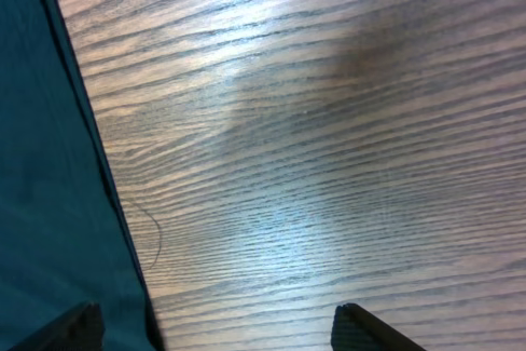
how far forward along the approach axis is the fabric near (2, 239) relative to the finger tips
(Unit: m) 0.126
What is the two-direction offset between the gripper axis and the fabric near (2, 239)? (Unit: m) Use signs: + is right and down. [-0.144, 0.054]
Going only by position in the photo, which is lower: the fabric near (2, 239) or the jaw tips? the jaw tips
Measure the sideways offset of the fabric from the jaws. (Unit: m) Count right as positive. -0.144
